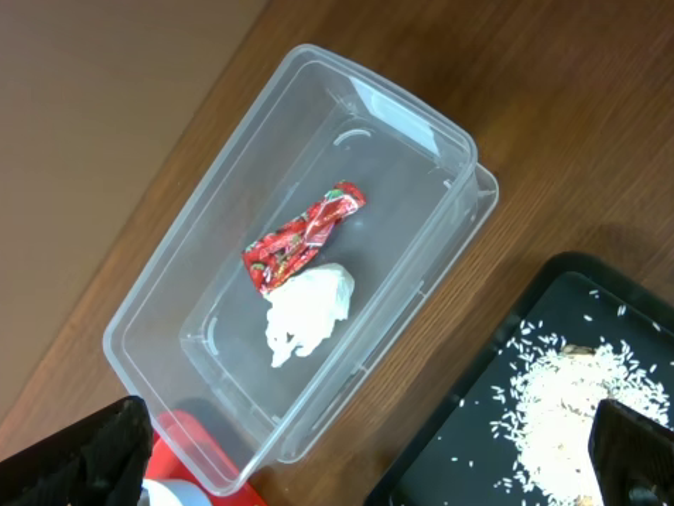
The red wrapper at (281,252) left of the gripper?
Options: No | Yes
Yes
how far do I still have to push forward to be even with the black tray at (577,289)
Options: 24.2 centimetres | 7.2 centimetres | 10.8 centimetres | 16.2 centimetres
24.2 centimetres
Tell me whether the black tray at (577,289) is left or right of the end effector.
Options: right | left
right
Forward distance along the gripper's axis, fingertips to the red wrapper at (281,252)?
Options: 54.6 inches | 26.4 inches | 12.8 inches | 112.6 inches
12.8 inches
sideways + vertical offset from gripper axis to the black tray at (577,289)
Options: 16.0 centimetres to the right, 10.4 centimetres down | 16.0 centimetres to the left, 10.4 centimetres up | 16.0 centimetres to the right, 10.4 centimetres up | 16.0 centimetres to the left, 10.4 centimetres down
16.0 centimetres to the right, 10.4 centimetres down
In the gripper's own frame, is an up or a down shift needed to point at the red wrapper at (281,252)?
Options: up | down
down
